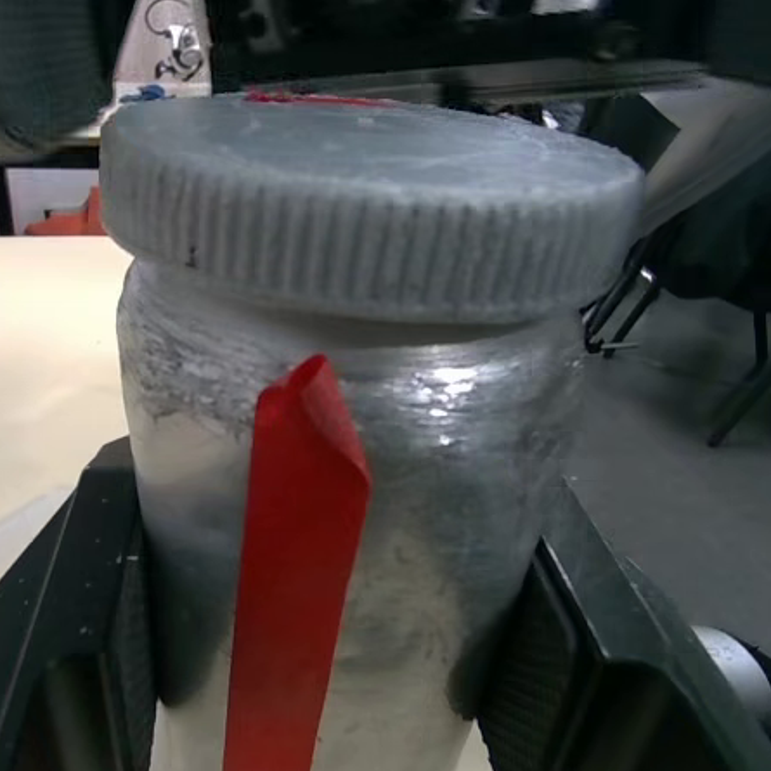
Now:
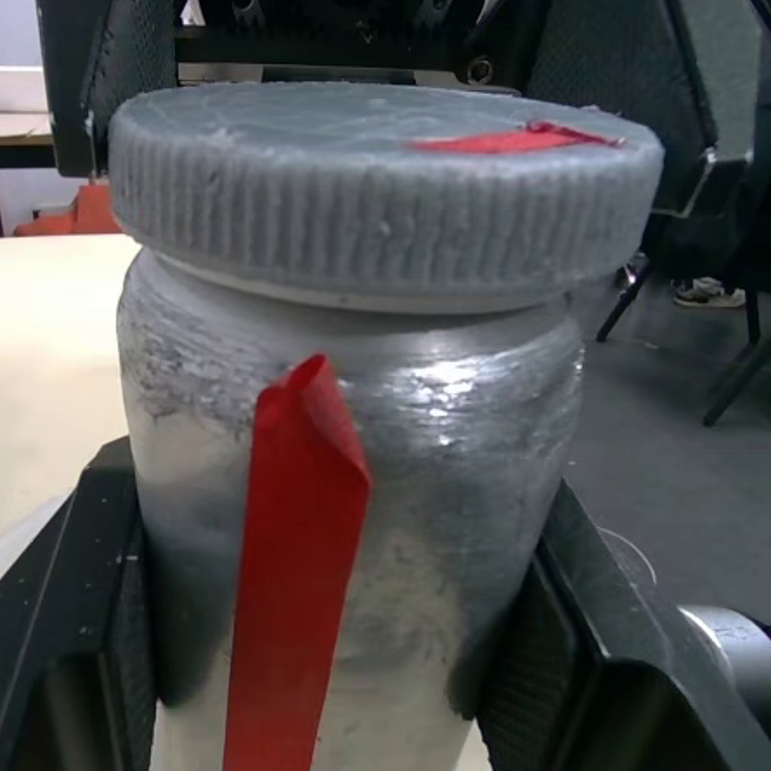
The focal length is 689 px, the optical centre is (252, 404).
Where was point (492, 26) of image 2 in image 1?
moved
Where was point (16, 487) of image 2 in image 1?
[12, 484]
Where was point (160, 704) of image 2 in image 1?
on the gripper
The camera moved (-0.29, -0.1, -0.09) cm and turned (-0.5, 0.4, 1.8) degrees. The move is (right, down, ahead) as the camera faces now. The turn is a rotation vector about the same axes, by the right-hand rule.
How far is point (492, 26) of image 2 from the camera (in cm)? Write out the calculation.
In image 1: it moved, so can't triangulate
Depth by eye ≈ 10.7 cm
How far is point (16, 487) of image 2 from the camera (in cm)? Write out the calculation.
In image 1: (12, 484)
Lens distortion: small
Corrected for the turn = (12, 484) rotated by (0.5, -0.4, -1.8) degrees = (9, 486)
Disparity in x = 9 - 16 = -7 px, too small to triangulate
Depth by eye ≈ 35.6 cm
